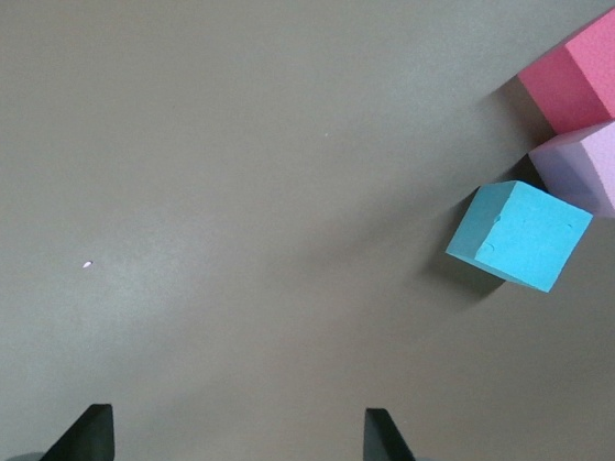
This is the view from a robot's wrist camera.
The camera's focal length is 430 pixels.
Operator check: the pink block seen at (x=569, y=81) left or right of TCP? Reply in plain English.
Horizontally, the pink block seen at (x=569, y=81) is offset from the gripper to the right.
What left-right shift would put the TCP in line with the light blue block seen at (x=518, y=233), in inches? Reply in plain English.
The arm's lateral step to align the jaws with the light blue block seen at (x=518, y=233) is 7.4 inches right.
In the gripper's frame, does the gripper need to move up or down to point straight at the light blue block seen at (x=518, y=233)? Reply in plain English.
To aim directly at the light blue block seen at (x=518, y=233), the end effector must shift, in its own frame, up.
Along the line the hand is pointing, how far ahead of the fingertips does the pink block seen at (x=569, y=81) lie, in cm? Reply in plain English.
The approach-axis offset between the TCP and the pink block seen at (x=569, y=81) is 14.7 centimeters.
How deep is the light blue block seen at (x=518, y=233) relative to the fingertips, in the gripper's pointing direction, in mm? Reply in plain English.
Along the tool axis, the light blue block seen at (x=518, y=233) sits beyond the tool tip by 140 millimeters.
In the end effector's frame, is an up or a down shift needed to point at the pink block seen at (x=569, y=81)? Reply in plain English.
In the gripper's frame, the vertical direction toward the pink block seen at (x=569, y=81) is up.
